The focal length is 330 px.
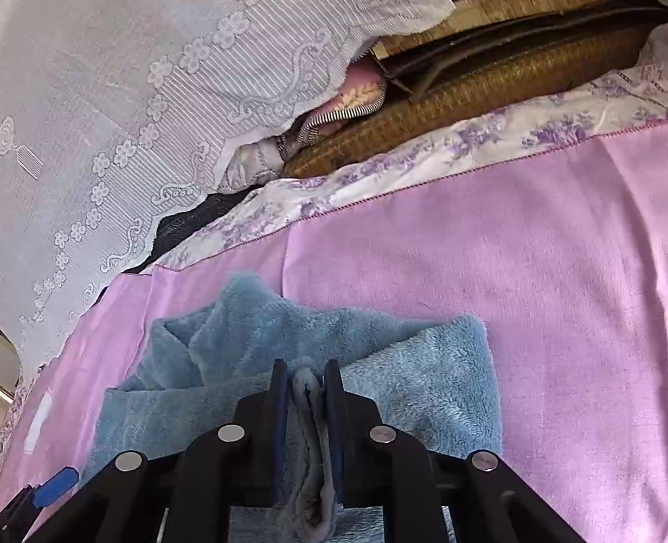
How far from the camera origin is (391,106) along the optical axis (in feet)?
1.266

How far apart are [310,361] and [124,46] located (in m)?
0.471

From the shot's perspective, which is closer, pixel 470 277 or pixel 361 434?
pixel 361 434

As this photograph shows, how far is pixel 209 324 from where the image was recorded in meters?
0.252

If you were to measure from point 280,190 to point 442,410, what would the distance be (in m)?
0.302

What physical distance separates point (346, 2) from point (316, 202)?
8.87 inches

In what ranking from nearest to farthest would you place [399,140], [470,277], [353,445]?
[353,445] < [470,277] < [399,140]

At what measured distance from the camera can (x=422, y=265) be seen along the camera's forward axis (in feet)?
0.652

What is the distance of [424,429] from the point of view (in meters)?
0.131

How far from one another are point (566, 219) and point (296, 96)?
1.058 ft

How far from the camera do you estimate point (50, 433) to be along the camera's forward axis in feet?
1.198

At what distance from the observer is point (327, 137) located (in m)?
0.435

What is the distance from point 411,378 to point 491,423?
0.145 ft

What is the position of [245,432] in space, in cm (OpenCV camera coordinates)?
(-2.2, 4.0, 7.5)

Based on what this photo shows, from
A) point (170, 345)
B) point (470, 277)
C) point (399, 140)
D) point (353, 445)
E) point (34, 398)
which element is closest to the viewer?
point (353, 445)

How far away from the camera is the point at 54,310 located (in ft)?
2.098

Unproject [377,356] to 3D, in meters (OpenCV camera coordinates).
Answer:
(0.023, 0.043, 0.166)

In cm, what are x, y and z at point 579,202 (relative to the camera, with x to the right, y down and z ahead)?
(14.1, -4.0, 14.9)

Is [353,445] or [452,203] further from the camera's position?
[452,203]

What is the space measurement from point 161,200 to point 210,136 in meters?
0.166

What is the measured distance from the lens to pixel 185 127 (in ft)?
1.332

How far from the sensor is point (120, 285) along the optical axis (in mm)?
519

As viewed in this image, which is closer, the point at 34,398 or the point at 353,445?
the point at 353,445
